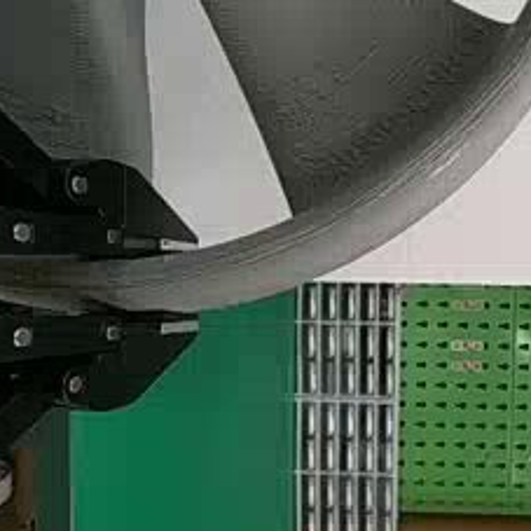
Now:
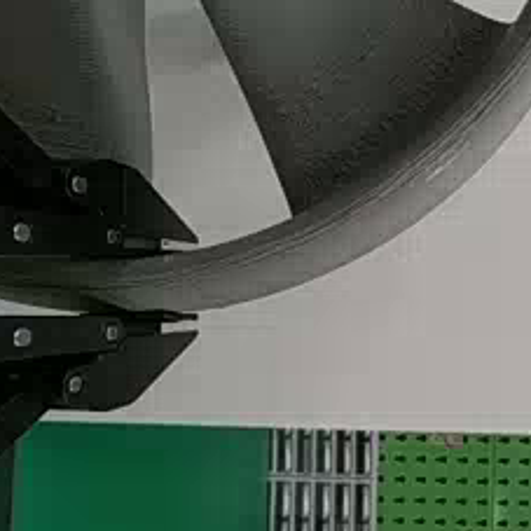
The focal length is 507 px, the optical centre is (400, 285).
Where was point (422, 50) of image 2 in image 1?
moved
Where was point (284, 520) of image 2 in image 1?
[310, 438]
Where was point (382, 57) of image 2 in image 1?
moved
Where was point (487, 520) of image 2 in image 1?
[505, 443]
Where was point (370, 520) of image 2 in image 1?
[392, 438]
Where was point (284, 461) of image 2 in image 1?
[308, 382]
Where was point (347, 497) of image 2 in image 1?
[370, 417]
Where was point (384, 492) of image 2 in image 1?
[405, 416]
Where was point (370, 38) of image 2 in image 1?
moved
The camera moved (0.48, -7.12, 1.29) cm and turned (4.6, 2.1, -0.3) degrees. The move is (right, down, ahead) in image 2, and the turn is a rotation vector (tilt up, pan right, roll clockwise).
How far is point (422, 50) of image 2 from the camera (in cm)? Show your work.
Same point in image 1: it moved, so can't triangulate
Depth ≈ 14.1 cm
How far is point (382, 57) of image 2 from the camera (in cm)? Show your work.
Same point in image 1: it moved, so can't triangulate
Depth ≈ 14.1 cm
